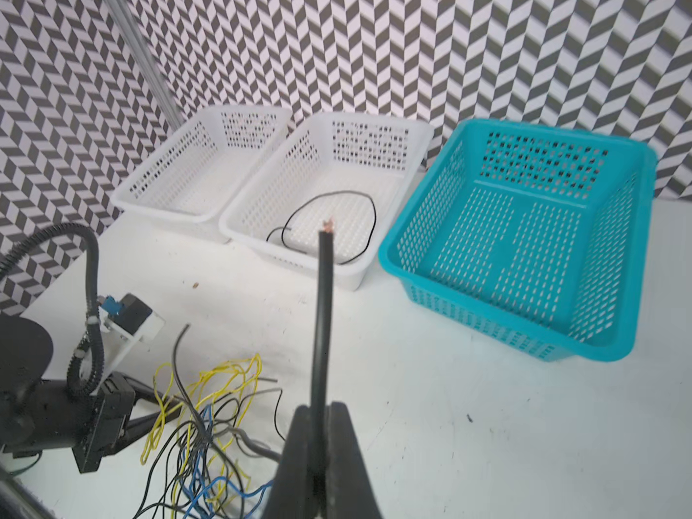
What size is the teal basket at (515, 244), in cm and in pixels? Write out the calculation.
True size ~ 30.6 cm
Edge pixels: (501, 341), (528, 124)
Size in the image = sqrt((528 - 501)**2 + (341 - 124)**2) = 219 px
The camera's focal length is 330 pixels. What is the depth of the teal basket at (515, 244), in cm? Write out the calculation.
Depth = focal length * true size / size in the image = 330 * 30.6 / 219 = 46.1 cm
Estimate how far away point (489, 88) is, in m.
0.506
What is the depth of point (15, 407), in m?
0.246
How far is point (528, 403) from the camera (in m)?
0.369
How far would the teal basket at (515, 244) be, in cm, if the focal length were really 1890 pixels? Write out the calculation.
Depth = focal length * true size / size in the image = 1890 * 30.6 / 219 = 264.1 cm
